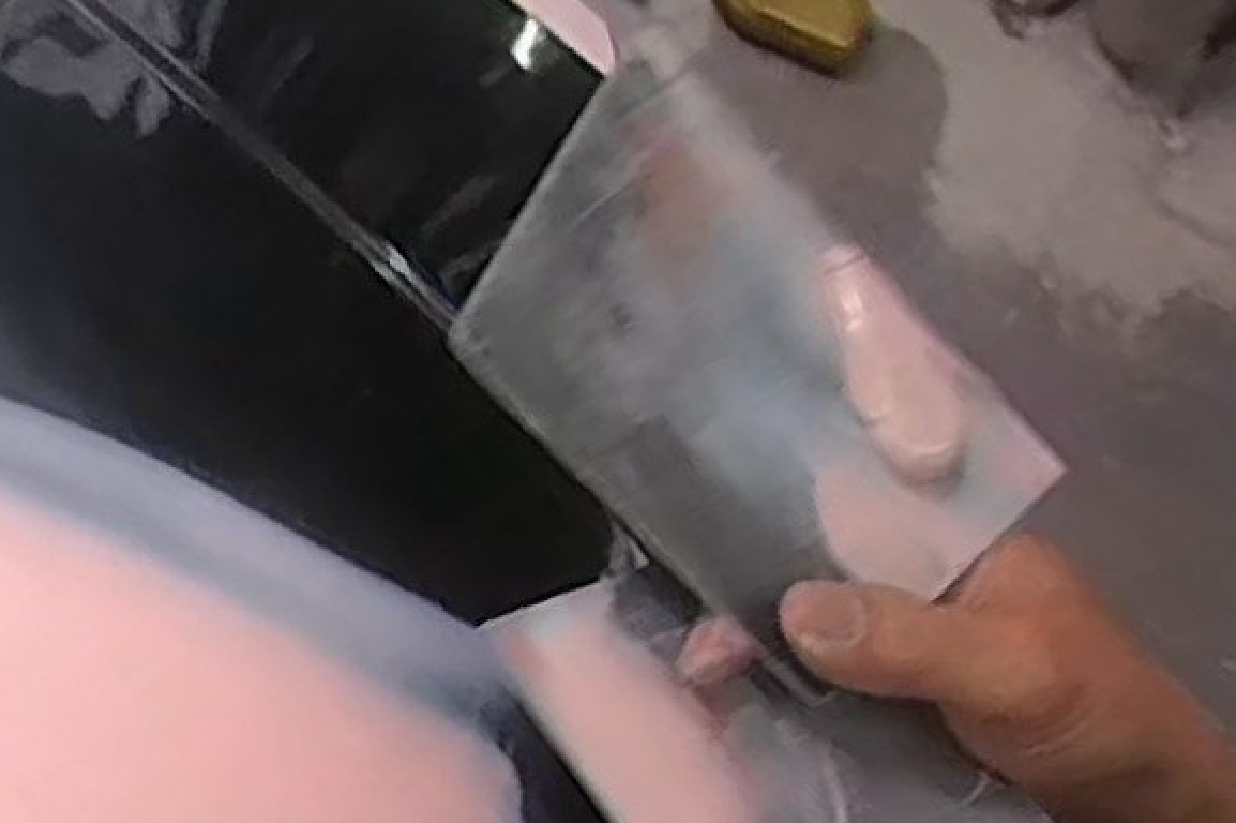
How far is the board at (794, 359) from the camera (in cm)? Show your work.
Edge pixels: (539, 178), (950, 590)
Real size ≈ 13.0 cm
Size in pixels = √((950 − 539)² + (590 − 178)²) = 582 px
Focal length ≈ 1390 px
Distance from the camera = focal length × real size / size in pixels = 1390 × 13.0 / 582 = 31.0 cm
